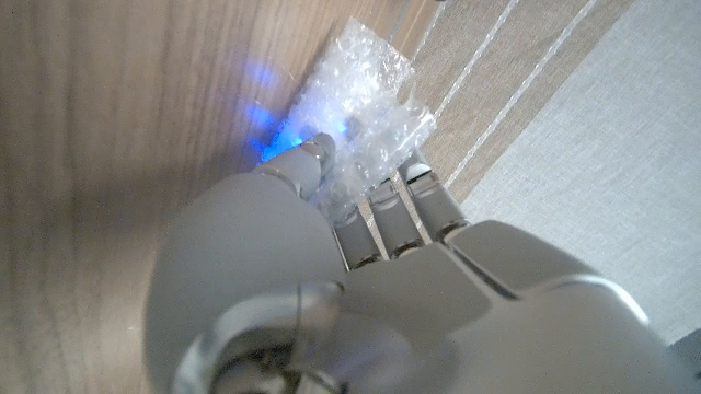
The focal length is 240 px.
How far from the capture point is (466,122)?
1.730 ft

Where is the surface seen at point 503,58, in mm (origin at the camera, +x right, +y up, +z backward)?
(309, 261, -477)

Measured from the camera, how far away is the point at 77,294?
3.33 inches

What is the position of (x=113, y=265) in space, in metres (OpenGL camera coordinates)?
(-0.088, -0.022, -0.092)

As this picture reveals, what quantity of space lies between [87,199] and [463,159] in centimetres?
59.8

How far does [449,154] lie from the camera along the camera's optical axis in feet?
1.826

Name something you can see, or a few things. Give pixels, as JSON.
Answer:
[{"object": "Bubble Wrap", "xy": [367, 114]}]

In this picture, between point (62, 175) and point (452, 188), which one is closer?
point (62, 175)

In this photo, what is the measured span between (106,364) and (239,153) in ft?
0.382

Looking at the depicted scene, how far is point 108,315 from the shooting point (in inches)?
4.08

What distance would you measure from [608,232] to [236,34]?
75.0cm

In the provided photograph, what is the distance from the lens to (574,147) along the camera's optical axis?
491mm

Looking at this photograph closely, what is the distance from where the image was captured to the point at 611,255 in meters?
0.530

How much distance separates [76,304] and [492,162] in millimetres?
629

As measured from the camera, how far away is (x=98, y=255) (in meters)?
0.084

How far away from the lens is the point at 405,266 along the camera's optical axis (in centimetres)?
7.2

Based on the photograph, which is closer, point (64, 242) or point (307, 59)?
point (64, 242)

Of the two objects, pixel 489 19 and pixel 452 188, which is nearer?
pixel 489 19
